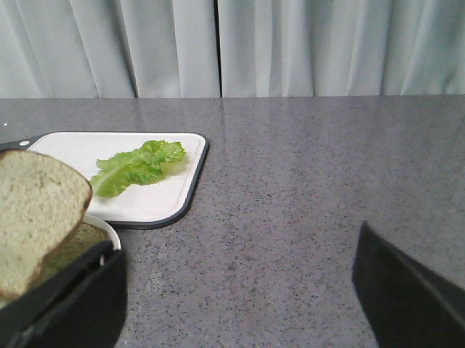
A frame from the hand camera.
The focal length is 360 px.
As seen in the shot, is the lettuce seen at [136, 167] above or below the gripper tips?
above
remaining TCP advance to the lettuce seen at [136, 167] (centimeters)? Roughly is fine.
39 cm
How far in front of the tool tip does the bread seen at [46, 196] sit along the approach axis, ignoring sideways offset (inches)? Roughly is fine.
9 in
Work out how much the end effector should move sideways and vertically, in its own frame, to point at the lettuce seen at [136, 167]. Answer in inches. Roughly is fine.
left 6 in / down 4 in
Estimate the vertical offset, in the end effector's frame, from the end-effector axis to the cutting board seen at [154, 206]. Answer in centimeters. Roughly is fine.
down 14 cm
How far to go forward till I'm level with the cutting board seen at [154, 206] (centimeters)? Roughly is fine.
32 cm
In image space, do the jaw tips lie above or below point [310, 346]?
above
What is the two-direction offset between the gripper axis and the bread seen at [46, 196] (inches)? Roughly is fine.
left 7 in / down 3 in
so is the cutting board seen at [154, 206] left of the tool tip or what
yes
